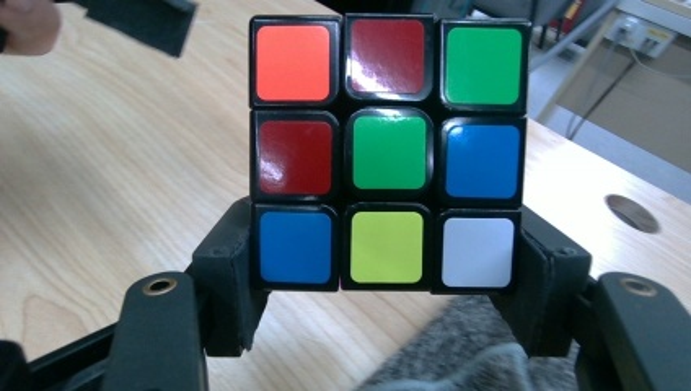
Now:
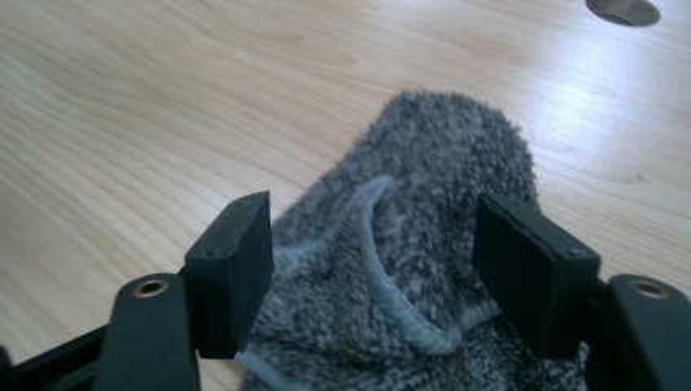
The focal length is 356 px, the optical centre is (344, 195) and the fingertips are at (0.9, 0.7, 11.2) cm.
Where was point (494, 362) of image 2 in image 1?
out of view
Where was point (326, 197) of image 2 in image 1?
[446, 340]
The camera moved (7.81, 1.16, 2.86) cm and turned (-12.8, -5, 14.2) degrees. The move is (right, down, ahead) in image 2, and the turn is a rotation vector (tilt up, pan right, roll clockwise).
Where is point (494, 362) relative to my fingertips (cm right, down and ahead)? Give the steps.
In image 1: out of view, so can't triangulate
Depth by eye ≈ 9.8 cm
Right of the camera = (x - centre x) · depth / focal length = (494 - 344) · 9.8 / 356 = 4.1 cm
Down from the camera = (y - centre y) · depth / focal length = (362 - 195) · 9.8 / 356 = 4.6 cm
Offset = (right, down, depth) - fingertips = (4.1, 4.6, 9.8) - (0.9, 0.7, 11.2) = (3.2, 3.9, -1.4) cm
Would closing now pinch that exact spot? no
